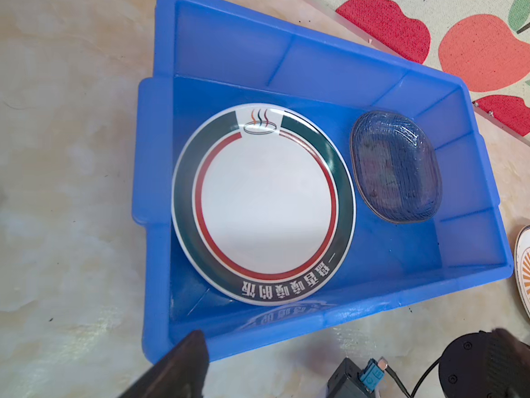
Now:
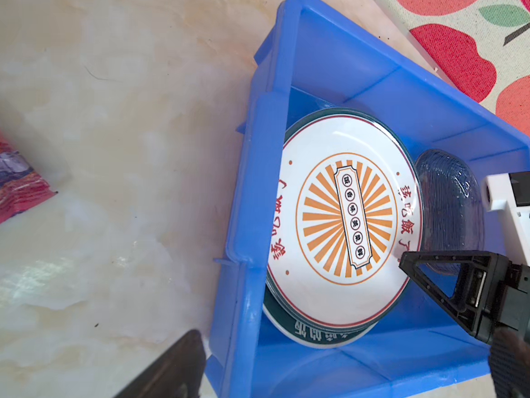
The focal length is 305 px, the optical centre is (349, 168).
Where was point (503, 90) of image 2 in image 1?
[440, 44]
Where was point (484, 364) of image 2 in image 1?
[434, 287]
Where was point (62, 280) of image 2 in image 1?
[11, 285]
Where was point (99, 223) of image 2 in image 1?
[39, 231]
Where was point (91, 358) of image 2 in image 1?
[50, 349]
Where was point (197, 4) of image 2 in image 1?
[104, 28]
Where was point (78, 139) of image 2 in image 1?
[6, 164]
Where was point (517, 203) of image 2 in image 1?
moved
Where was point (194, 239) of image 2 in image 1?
[136, 232]
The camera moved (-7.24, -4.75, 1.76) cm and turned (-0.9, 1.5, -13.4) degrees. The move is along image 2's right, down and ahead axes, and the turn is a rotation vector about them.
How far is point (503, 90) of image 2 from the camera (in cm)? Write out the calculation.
Same point in image 1: (440, 44)
Lens distortion: small, but non-square pixels can throw off triangulation
Depth by eye ≈ 51.8 cm
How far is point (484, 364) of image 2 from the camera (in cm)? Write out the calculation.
Same point in image 1: (434, 287)
Lens distortion: small, but non-square pixels can throw off triangulation
Depth by eye ≈ 26.4 cm
